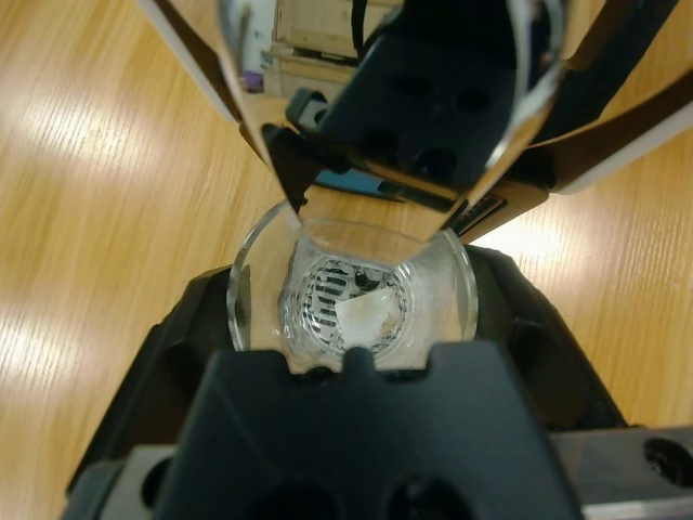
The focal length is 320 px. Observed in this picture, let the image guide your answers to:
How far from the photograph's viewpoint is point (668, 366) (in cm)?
18.7

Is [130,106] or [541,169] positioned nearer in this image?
[541,169]

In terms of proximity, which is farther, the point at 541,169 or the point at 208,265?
the point at 208,265

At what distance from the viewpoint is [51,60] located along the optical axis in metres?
0.223

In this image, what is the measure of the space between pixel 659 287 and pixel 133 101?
36.0cm

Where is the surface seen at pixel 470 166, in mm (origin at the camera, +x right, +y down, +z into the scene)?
(20, -19, 54)

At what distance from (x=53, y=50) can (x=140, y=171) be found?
12.5 cm

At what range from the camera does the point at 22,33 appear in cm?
22.6

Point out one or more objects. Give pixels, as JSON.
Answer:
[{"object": "clear glass", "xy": [352, 298]}]

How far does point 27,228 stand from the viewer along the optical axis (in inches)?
8.28

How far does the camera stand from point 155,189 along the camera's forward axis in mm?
210

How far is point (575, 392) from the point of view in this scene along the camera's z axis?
0.068 m

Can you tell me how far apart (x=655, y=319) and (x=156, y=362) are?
0.255 meters

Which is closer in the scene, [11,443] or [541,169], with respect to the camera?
[541,169]

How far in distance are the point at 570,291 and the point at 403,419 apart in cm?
19.3

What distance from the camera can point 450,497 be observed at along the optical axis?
4.0 centimetres

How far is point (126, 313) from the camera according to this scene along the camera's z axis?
0.203 metres

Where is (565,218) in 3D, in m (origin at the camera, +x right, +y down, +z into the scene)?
(0.131, -0.039, 0.199)
